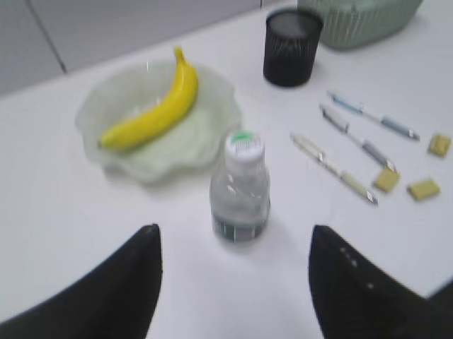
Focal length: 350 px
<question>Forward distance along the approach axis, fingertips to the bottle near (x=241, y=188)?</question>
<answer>6.5 in.</answer>
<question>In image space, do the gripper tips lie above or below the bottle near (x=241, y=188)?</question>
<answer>Below.</answer>
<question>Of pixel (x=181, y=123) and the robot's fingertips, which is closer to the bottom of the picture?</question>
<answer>The robot's fingertips.</answer>
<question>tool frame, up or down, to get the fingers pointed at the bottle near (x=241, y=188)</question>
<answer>Down.</answer>
